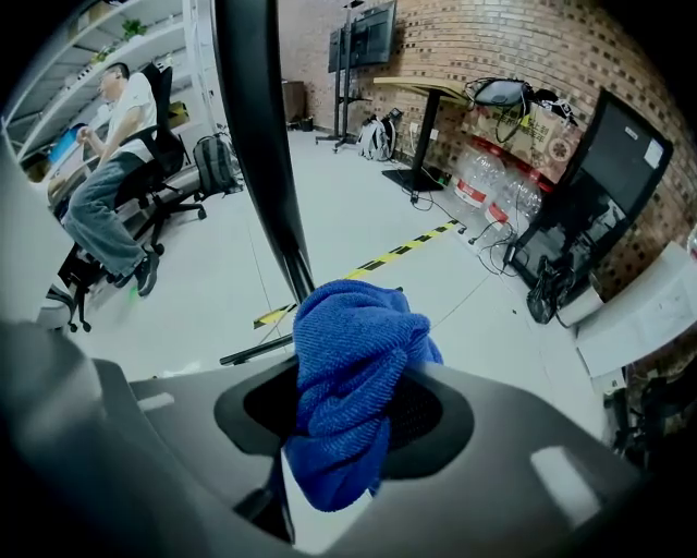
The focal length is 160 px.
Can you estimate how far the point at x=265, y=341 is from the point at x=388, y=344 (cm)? Roughly 47.9 centimetres
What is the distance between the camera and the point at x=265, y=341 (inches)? Roughly 17.3 inches
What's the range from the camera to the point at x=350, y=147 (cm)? Roughly 160.4 centimetres
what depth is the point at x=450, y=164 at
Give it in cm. Roughly 102.1 centimetres
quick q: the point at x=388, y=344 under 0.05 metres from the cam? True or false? False
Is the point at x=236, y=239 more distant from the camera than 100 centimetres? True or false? False
